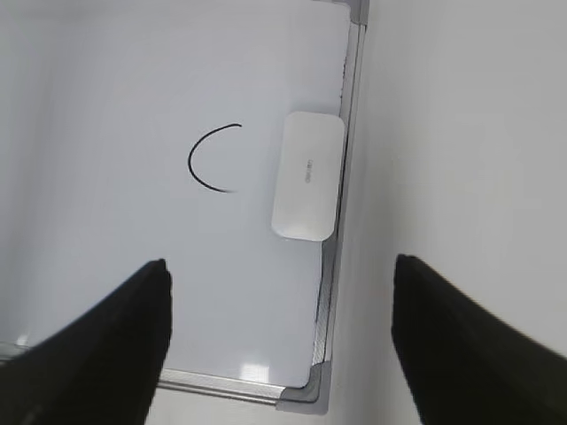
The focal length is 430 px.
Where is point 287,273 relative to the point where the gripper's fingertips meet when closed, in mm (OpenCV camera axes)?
(3, 52, 314)

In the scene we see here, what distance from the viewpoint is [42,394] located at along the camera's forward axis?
63mm

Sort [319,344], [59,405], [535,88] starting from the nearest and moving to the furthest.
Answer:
[59,405], [319,344], [535,88]

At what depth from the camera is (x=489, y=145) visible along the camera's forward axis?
18.22 inches

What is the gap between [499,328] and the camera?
0.276 ft

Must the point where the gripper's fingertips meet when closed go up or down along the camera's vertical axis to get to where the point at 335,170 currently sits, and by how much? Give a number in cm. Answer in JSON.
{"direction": "up", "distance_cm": 5.2}

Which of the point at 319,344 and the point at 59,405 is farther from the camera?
the point at 319,344

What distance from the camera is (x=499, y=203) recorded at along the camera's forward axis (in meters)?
0.449

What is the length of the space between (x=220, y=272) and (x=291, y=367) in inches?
4.53

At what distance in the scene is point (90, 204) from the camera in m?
0.463

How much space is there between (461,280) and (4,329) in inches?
18.07

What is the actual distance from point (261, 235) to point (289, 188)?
57 millimetres

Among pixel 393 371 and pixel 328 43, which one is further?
pixel 328 43

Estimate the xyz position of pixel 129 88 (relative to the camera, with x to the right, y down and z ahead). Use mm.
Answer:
(-175, -122, 491)

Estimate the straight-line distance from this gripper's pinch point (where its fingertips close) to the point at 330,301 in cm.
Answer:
32.0

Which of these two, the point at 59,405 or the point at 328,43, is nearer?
the point at 59,405

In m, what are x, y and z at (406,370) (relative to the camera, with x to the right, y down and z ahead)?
(0.031, 0.045, 0.112)

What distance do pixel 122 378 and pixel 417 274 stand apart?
69 millimetres

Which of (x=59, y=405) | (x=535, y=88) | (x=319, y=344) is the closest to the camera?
(x=59, y=405)

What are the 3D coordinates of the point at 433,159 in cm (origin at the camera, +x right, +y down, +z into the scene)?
(15.7, -3.9, 46.2)

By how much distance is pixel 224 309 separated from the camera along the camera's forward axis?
17.05 inches

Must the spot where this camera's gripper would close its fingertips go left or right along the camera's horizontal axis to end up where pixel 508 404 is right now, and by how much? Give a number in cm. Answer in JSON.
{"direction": "right", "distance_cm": 3.5}

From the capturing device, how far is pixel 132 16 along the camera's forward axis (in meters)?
0.511

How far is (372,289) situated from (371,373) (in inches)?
3.09

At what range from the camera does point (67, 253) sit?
453 mm

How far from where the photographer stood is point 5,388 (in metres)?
0.064

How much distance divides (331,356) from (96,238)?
0.268m
